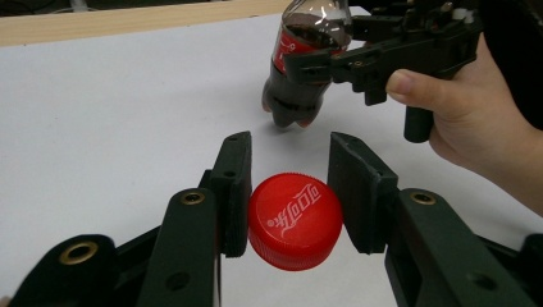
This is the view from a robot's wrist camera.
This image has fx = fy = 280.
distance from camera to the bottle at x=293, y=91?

25.9 cm

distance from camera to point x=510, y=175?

23.5 cm

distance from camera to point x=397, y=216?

7.4 cm

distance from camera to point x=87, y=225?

22.2 cm

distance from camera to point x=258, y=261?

23.5 cm

